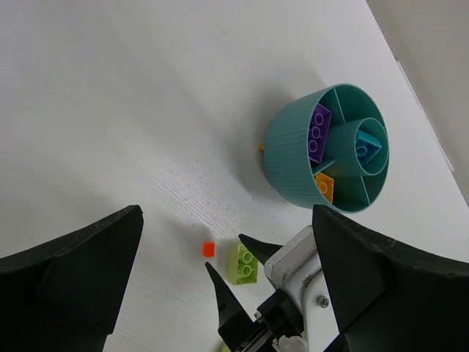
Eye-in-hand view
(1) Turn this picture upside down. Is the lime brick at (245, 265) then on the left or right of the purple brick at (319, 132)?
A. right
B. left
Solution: A. right
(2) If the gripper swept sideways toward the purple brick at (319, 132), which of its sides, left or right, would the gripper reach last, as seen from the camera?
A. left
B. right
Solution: B. right
